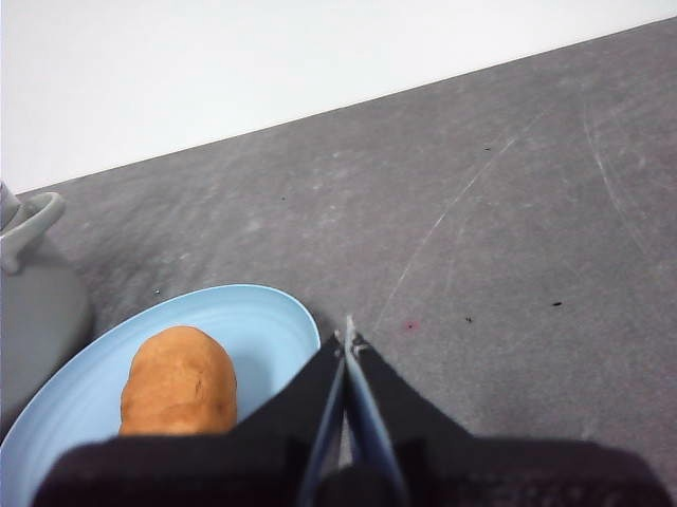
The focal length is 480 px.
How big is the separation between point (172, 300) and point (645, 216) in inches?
13.60

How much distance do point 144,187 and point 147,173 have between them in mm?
62

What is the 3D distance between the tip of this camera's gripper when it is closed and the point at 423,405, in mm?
47

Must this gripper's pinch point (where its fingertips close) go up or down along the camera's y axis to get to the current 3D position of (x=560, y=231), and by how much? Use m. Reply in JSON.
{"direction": "up", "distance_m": 0.040}

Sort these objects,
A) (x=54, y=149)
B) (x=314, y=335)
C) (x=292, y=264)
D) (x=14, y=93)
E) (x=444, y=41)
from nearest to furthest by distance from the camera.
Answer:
(x=314, y=335) < (x=292, y=264) < (x=444, y=41) < (x=14, y=93) < (x=54, y=149)

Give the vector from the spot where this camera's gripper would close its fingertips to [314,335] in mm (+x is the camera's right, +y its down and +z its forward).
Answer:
(-20, 26, 162)

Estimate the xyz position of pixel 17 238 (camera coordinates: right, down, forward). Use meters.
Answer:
(-0.208, -0.009, 0.302)

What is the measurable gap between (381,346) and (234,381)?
0.091 metres

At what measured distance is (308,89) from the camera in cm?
74.8

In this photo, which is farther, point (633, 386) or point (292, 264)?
point (292, 264)

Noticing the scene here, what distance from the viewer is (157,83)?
2.484 ft

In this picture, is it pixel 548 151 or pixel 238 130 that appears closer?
pixel 548 151

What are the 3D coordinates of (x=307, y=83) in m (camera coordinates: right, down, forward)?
(-0.062, -0.262, 0.744)

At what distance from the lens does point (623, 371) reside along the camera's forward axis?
0.785 feet

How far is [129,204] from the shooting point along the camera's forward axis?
0.650 metres

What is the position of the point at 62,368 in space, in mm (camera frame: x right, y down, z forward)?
(-194, 80, 328)

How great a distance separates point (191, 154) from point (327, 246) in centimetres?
44.2

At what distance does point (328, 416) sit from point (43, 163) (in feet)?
3.056

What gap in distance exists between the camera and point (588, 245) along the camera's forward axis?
32.2cm

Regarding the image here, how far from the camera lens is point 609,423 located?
220mm

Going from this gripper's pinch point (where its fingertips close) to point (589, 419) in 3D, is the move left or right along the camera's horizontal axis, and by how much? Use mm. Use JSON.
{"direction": "right", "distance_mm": 113}

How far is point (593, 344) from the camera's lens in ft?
0.841

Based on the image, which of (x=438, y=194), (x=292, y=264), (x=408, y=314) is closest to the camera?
(x=408, y=314)

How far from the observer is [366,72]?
0.729 m

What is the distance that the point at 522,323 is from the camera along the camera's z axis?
0.282 metres

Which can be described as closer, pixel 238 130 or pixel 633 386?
pixel 633 386

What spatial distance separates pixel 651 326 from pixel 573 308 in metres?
0.039
